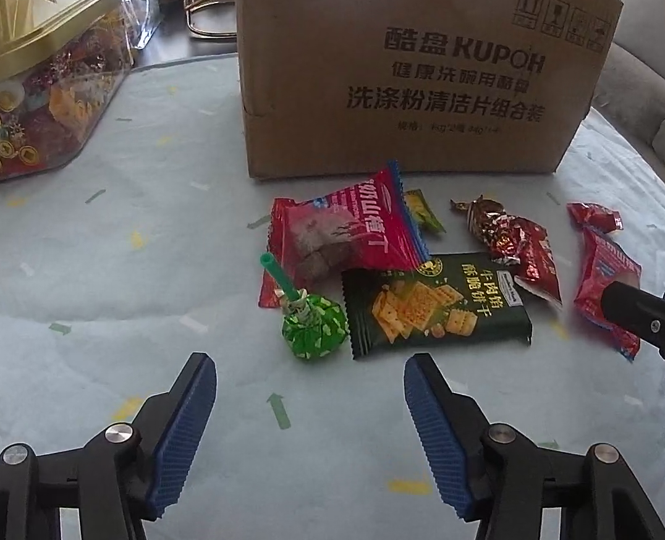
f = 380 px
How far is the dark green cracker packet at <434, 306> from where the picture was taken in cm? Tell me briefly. About 16.0 centimetres from the camera.
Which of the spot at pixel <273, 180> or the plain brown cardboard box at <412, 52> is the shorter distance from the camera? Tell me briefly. Closer: the plain brown cardboard box at <412, 52>
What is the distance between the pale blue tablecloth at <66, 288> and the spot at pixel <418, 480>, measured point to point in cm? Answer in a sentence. I'd say 18.3 centimetres.
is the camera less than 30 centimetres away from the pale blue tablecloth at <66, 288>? yes
